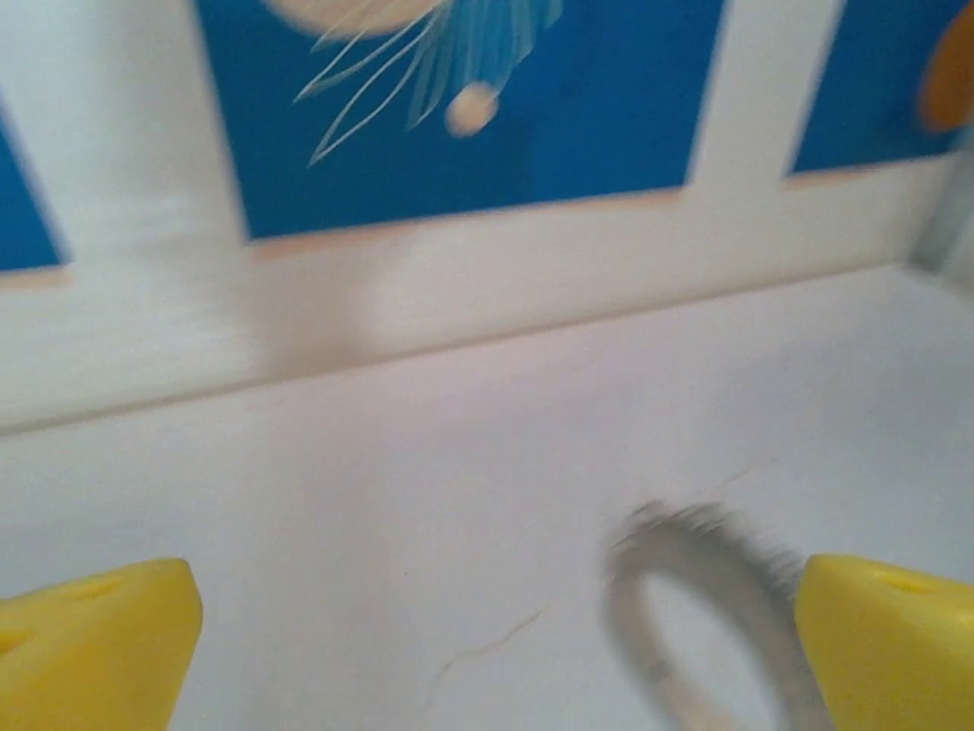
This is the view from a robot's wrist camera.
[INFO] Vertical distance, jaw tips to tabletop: 25 cm
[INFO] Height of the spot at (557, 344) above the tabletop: 0 cm
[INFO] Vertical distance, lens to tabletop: 34 cm
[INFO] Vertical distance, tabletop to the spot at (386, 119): 21 cm
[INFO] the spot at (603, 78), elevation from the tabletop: 23 cm
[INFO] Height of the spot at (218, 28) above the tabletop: 28 cm
